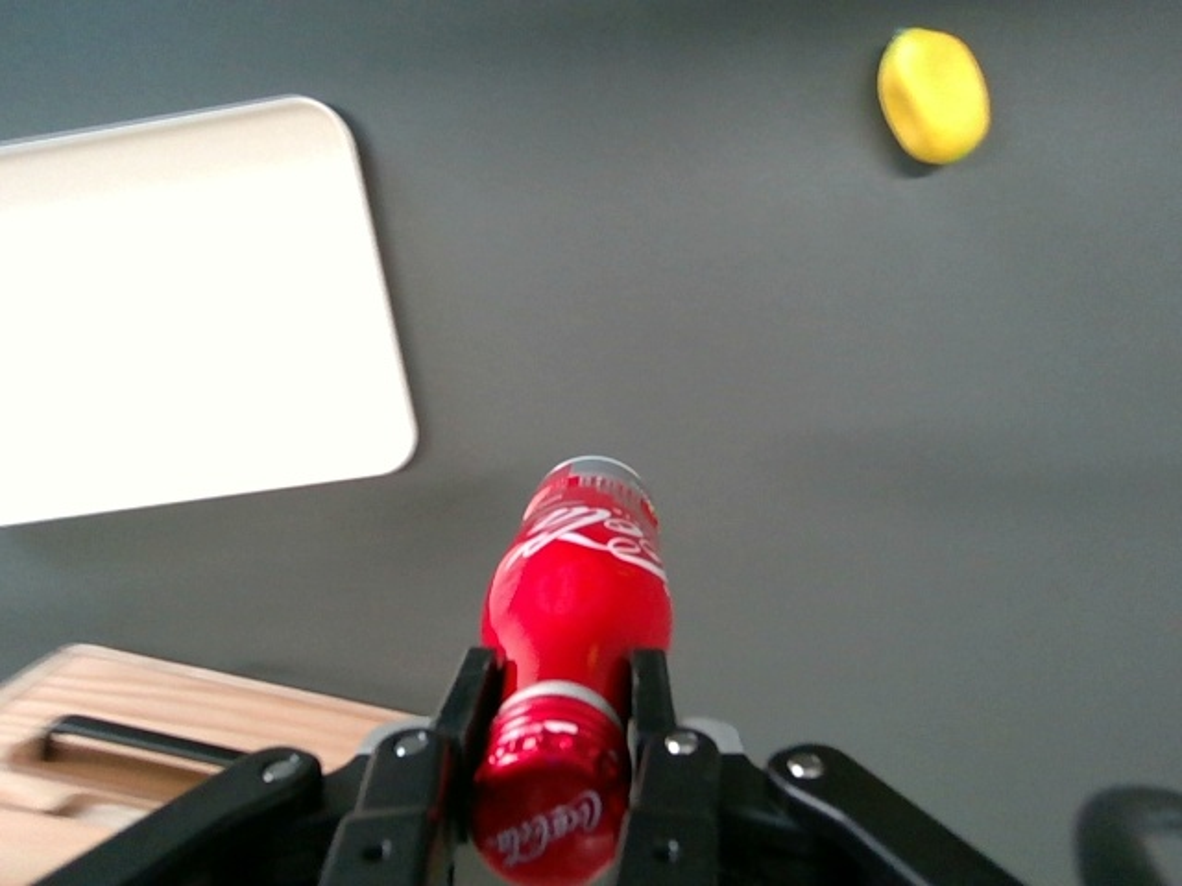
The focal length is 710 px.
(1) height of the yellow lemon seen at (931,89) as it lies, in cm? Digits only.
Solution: 3
